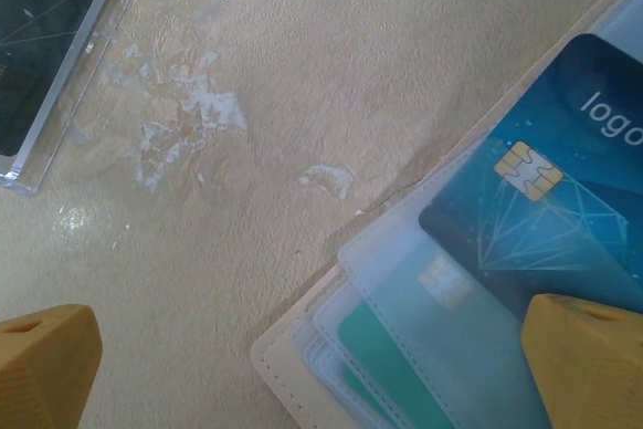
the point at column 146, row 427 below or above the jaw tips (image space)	Below.
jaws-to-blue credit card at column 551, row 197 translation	Right: 5.2cm, up: 2.5cm, forward: 0.9cm.
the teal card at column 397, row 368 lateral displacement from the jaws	Right: 2.1cm.
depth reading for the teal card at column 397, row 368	10.2cm.
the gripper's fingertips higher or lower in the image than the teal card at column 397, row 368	Higher.
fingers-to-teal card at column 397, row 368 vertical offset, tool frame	Down: 1.7cm.
